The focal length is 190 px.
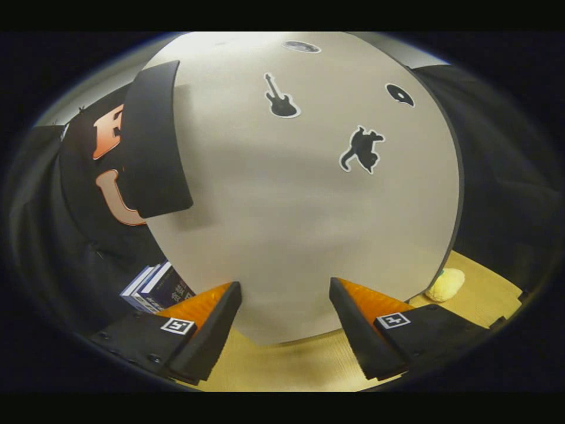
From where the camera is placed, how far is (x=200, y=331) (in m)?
0.071

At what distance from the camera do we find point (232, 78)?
0.087 meters

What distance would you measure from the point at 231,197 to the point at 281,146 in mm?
49

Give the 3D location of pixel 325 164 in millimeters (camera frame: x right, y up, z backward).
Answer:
(29, 37, -125)

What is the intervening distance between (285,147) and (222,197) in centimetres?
5.5

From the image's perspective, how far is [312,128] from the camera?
11.2 cm

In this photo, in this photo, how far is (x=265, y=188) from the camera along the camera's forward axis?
125 mm

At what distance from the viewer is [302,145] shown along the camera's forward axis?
116 mm

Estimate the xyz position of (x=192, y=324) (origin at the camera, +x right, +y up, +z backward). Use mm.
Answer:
(-44, -63, -71)

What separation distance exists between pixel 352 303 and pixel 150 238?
0.701 m

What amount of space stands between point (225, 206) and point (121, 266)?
32.34 inches

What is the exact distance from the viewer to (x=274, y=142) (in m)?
0.112

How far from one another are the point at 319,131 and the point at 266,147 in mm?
37

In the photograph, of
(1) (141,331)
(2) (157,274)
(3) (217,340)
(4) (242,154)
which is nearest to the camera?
(1) (141,331)

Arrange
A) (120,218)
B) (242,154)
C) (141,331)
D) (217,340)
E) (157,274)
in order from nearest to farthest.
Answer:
(141,331) → (217,340) → (242,154) → (157,274) → (120,218)

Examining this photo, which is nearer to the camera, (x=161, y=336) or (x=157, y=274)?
(x=161, y=336)

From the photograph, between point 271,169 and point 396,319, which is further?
point 271,169

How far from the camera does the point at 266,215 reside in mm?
133

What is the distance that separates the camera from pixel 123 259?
1.856ft

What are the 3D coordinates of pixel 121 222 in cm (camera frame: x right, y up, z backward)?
(-60.3, -3.8, -53.5)

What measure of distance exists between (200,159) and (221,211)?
0.136 ft

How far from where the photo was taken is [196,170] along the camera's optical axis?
11.0 centimetres

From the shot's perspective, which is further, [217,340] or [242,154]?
[242,154]
